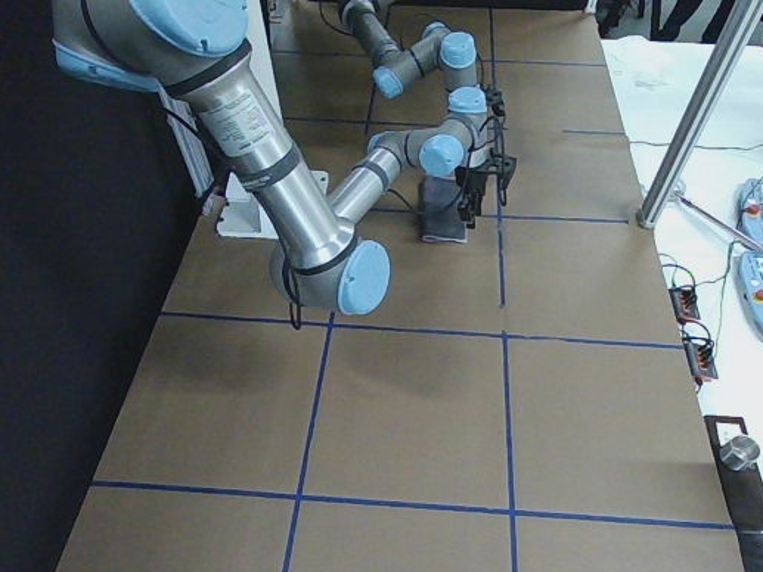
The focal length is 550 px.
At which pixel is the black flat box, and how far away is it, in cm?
(744, 493), 106.6 cm
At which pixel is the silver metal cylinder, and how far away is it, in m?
(740, 453), 1.093 m
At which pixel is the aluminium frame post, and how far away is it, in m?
(707, 96), 1.130 m
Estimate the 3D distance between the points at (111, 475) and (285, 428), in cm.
33.8
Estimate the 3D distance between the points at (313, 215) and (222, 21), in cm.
25.7
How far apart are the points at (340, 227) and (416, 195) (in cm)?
75.6
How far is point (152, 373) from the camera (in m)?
1.181
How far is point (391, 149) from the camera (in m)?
1.110
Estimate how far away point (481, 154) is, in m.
1.169
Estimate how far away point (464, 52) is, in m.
1.208
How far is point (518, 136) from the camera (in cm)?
168.8
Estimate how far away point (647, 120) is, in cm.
191.5
